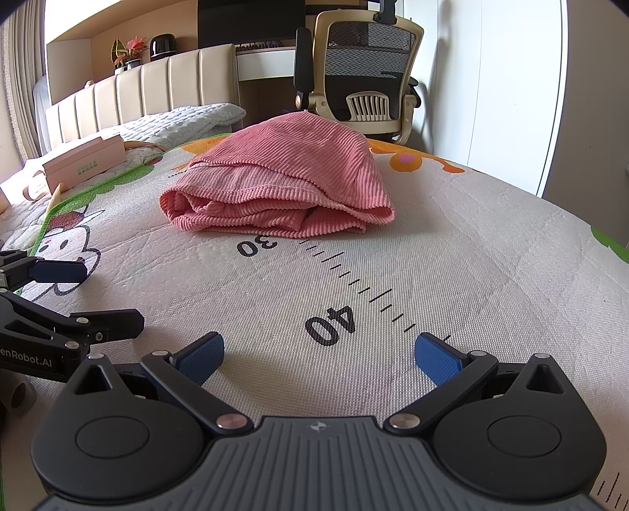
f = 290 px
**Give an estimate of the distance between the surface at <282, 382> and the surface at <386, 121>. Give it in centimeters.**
about 117.8 centimetres

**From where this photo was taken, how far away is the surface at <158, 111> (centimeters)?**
about 131.7 centimetres

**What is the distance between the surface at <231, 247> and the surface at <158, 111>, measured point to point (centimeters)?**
about 162.4 centimetres

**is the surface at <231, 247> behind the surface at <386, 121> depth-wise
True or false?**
false

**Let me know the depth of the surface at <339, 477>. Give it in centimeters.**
about 4.1 centimetres

